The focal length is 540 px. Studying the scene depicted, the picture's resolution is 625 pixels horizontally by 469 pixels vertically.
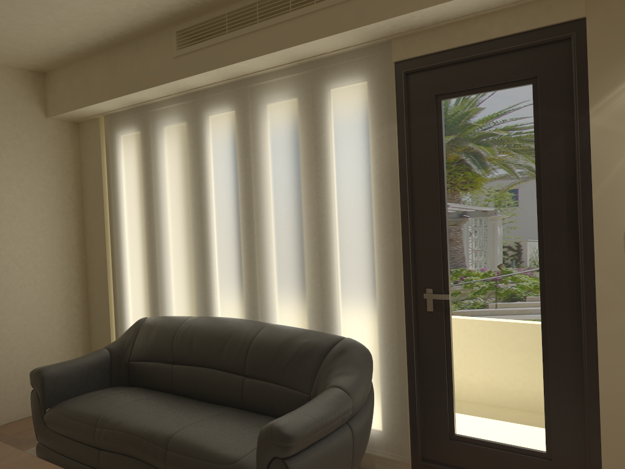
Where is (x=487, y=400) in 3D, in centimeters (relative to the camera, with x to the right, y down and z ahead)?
(96, 91, 297)

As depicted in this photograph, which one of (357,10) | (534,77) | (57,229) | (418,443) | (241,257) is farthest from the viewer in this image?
(57,229)

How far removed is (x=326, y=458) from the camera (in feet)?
8.55

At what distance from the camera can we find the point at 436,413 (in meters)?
3.12

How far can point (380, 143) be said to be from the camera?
3.21 m

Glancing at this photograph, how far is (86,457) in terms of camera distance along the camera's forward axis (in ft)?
10.9

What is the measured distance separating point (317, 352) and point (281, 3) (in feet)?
7.07

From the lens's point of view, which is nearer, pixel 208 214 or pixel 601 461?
pixel 601 461

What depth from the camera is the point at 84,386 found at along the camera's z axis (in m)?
3.85

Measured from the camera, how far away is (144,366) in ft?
12.8

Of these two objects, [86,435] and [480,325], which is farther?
[86,435]

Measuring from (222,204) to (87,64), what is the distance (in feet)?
5.67

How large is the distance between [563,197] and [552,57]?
697 millimetres

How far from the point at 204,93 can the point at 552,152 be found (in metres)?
2.52

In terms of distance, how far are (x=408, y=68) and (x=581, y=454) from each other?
7.31 feet

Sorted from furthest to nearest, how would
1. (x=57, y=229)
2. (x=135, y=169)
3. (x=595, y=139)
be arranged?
(x=57, y=229) > (x=135, y=169) > (x=595, y=139)

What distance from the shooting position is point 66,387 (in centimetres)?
375

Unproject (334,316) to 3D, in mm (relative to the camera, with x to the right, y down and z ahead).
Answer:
(138, 521, 3458)

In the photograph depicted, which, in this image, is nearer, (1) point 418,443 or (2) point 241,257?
(1) point 418,443

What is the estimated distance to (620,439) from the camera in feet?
8.38

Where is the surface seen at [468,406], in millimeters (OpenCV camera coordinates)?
(876, 965, 3041)

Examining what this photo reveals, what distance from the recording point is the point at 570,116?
264cm

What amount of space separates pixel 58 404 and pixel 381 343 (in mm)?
2176
